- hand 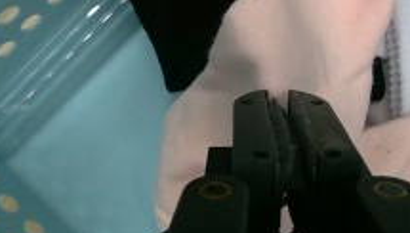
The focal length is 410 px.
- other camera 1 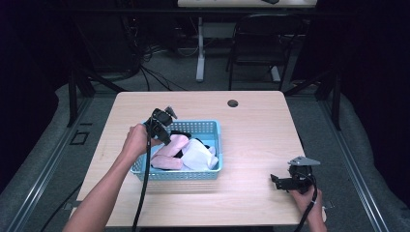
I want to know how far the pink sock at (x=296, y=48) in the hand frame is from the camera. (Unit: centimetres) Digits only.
11.9
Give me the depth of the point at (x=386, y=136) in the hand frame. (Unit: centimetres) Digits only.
15.4
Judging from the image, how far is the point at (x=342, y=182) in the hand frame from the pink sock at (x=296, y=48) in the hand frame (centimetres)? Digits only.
5.3
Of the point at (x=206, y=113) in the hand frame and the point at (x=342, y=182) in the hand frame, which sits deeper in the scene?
point at (x=206, y=113) in the hand frame
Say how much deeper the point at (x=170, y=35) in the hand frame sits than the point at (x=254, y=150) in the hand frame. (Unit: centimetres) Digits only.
7.6
